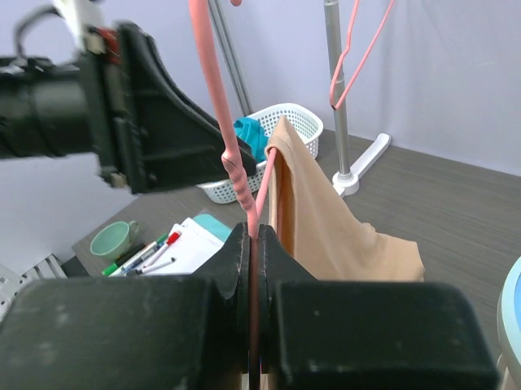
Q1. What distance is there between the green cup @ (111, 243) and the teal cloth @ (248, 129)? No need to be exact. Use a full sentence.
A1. A string stretched from the green cup @ (111, 243) to the teal cloth @ (248, 129) would measure 41 cm.

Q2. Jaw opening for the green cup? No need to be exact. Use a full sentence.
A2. The physical width of the green cup comes out to 11 cm.

